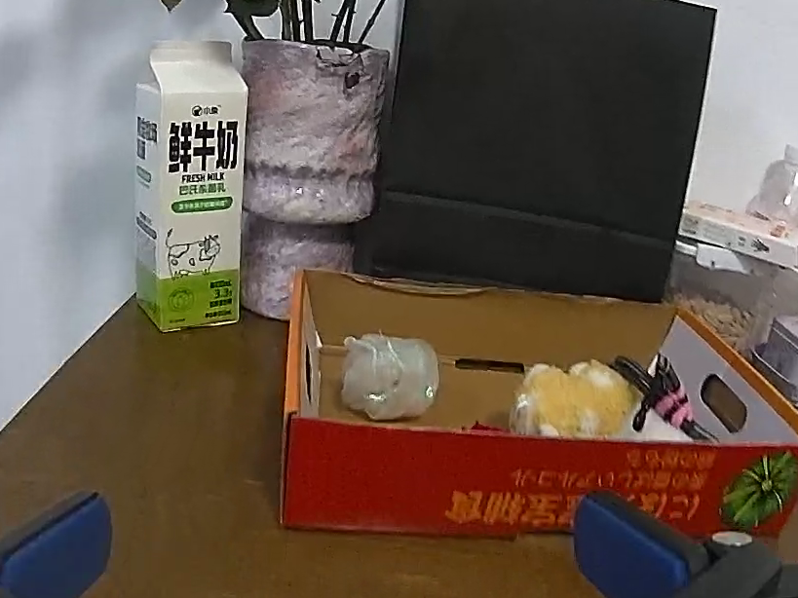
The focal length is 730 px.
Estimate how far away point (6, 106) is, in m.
0.70
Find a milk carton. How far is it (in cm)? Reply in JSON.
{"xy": [192, 186], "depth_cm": 55.0}
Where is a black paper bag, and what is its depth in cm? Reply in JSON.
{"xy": [543, 128], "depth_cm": 55.1}
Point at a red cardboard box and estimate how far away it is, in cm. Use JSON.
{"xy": [543, 478], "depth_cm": 36.2}
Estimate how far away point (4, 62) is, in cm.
68.5
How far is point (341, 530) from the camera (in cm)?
37.8
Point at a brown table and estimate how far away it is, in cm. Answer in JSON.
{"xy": [172, 449], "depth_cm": 43.2}
